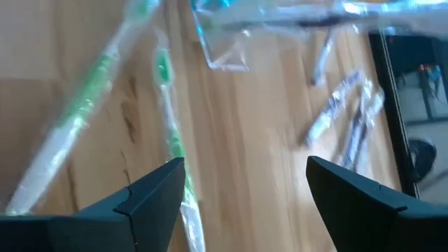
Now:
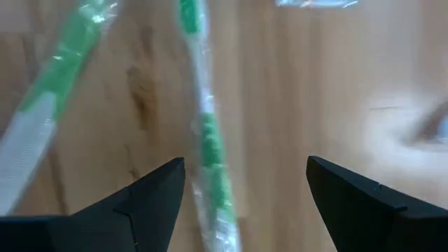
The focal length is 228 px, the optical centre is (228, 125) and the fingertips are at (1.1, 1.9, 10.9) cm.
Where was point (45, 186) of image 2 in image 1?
[62, 183]
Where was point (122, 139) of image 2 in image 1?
[117, 148]
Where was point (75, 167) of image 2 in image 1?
[85, 169]
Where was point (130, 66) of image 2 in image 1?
[123, 101]
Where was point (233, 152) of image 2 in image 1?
[191, 154]
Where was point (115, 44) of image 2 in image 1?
[113, 87]
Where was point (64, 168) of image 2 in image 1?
[76, 169]
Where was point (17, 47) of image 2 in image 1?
[48, 88]
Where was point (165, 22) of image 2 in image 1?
[144, 75]
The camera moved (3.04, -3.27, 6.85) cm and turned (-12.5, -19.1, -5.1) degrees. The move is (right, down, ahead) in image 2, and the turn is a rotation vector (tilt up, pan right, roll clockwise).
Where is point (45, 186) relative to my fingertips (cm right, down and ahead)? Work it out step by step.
Match in image 1: (62, 183)
Lens distortion: small
Without the rotation = (62, 183) rotated by (12.5, 19.1, 5.1) degrees = (159, 118)
Parallax in x = 159 - 45 = 114 px
Pixels from centre = 159 - 228 = -69 px
Depth = (focal length * move right - pixels from centre * move ahead) / parallax = (228 * 3.04 - (-69) * 6.85) / 114 = (693.12 - (-472.65)) / 114 = 1165.77 / 114 = 10.2 cm
Right of the camera = (x - centre x) * depth / focal length = (45 - 228) * 10.2 / 228 = -8.2 cm
Down from the camera = (y - centre y) * depth / focal length = (186 - 125) * 10.2 / 228 = 2.7 cm
Offset = (right, down, depth) - fingertips = (-8.2, 2.7, 10.2) - (1.1, 1.9, 10.9) = (-9.3, 0.8, -0.7) cm
Between the fingers? no
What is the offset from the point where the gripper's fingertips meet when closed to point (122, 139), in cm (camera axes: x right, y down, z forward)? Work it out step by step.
Match in image 1: (117, 148)
Lens distortion: small
Without the rotation = (117, 148) rotated by (12.5, 19.1, 5.1) degrees = (201, 92)
Parallax in x = 201 - 122 = 79 px
Pixels from centre = 201 - 228 = -27 px
Depth = (focal length * move right - pixels from centre * move ahead) / parallax = (228 * 3.04 - (-27) * 6.85) / 79 = (693.12 - (-184.95)) / 79 = 878.07 / 79 = 11.1 cm
Right of the camera = (x - centre x) * depth / focal length = (122 - 228) * 11.1 / 228 = -5.2 cm
Down from the camera = (y - centre y) * depth / focal length = (139 - 125) * 11.1 / 228 = 0.7 cm
Offset = (right, down, depth) - fingertips = (-5.2, 0.7, 11.1) - (1.1, 1.9, 10.9) = (-6.3, -1.2, 0.2) cm
Between the fingers? no
